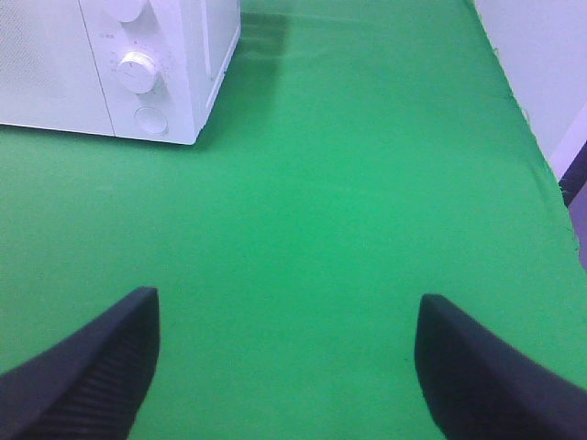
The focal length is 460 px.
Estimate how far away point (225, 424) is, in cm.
33.6
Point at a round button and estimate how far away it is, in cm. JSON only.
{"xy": [149, 118], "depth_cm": 50.6}
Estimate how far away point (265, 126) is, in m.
0.585
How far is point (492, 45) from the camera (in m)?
0.763
